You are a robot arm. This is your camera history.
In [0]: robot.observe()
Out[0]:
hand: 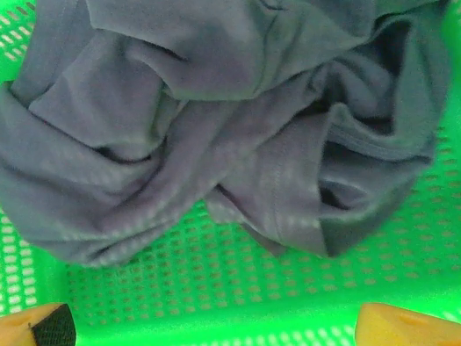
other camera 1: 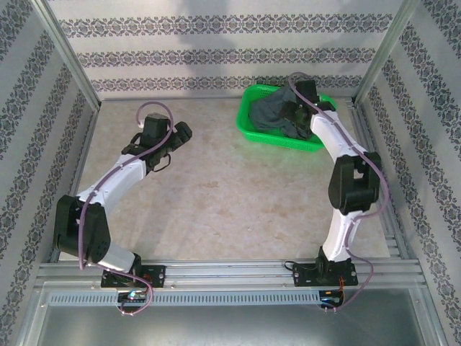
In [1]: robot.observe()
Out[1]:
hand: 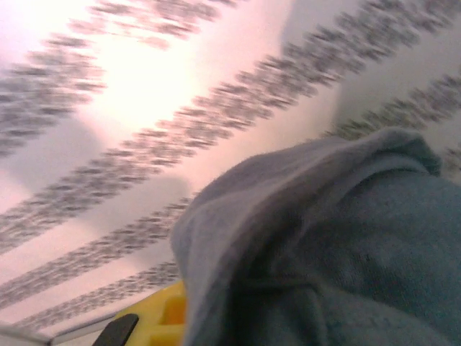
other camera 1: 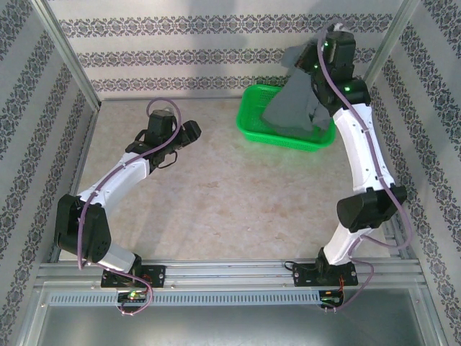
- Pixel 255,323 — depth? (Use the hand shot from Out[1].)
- 2.4 inches
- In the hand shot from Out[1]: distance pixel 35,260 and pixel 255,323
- 25.0 inches
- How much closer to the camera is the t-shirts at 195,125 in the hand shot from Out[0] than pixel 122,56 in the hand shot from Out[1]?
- 4.4 inches
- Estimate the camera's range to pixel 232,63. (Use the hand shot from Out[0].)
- 6.5 inches
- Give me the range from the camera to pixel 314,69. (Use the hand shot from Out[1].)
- 13.1 inches
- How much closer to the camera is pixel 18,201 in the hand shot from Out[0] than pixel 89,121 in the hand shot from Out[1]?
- 6.0 inches
